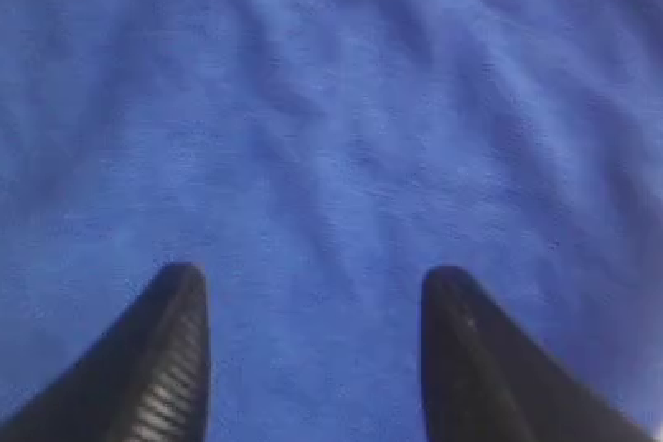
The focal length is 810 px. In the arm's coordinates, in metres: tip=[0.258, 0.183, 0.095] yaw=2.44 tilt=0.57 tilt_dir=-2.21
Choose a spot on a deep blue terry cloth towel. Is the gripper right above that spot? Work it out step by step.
Deep blue terry cloth towel: pixel (322, 23)
Spot straight below the gripper: (310, 312)
Gap right in the picture ≈ 0.002 m
Gap up in the picture ≈ 0.077 m
Picture right, in the arm's axes = (cos(yaw), sin(yaw)) = (cos(2.44), sin(2.44)) = (-0.764, 0.645)
Picture up, in the arm's axes = (-sin(yaw), cos(yaw)) = (-0.645, -0.764)
Move = gap right * picture right + gap up * picture up = 0.002 * (-0.764, 0.645) + 0.077 * (-0.645, -0.764) = (-0.051, -0.058) m
Target = tip + move = (0.258, 0.183) + (-0.051, -0.058) = (0.207, 0.125) m
Length of the move = sqrt((-0.051)^2 + (-0.058)^2) = 0.077 m
Lined up (within 0.02 m)? 0.077 >= 0.02, so no
